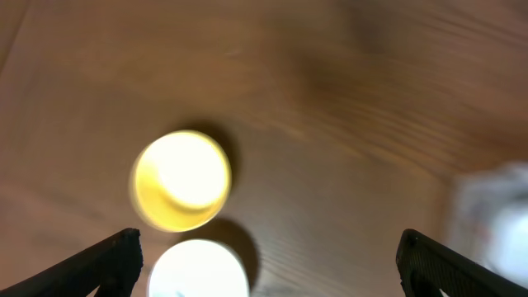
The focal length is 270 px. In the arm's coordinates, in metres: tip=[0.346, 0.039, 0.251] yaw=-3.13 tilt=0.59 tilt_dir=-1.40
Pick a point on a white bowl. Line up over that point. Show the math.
White bowl: at (199, 268)
Going straight down, the gripper lands at: (285, 199)
Gap right in the picture ≈ -0.113 m
Gap up in the picture ≈ -0.092 m
Picture right, in the arm's axes = (cos(yaw), sin(yaw)) = (cos(-3.13), sin(-3.13)) = (-1.000, -0.012)
Picture up, in the arm's axes = (-sin(yaw), cos(yaw)) = (0.012, -1.000)
Move = gap right · picture right + gap up · picture up = -0.113 · (-1.000, -0.012) + (-0.092) · (0.012, -1.000) = (0.112, 0.093) m
New position = tip + move = (0.346, 0.039) + (0.112, 0.093) = (0.458, 0.132) m
Distance to move = √(0.112² + 0.093²) = 0.146 m
Lined up to begin with (within 0.02 m)? 0.146 ≥ 0.02, so no
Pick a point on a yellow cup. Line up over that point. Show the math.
Yellow cup: at (182, 181)
Going straight down, the gripper lands at: (285, 199)
Gap right in the picture ≈ -0.142 m
Gap up in the picture ≈ 0.023 m
Picture right, in the arm's axes = (cos(yaw), sin(yaw)) = (cos(-3.13), sin(-3.13)) = (-1.000, -0.012)
Picture up, in the arm's axes = (-sin(yaw), cos(yaw)) = (0.012, -1.000)
Move = gap right · picture right + gap up · picture up = -0.142 · (-1.000, -0.012) + 0.023 · (0.012, -1.000) = (0.142, -0.021) m
New position = tip + move = (0.346, 0.039) + (0.142, -0.021) = (0.488, 0.018) m
Distance to move = √(0.142² + (-0.021)²) = 0.144 m
Lined up to begin with (within 0.02 m)? 0.144 ≥ 0.02, so no
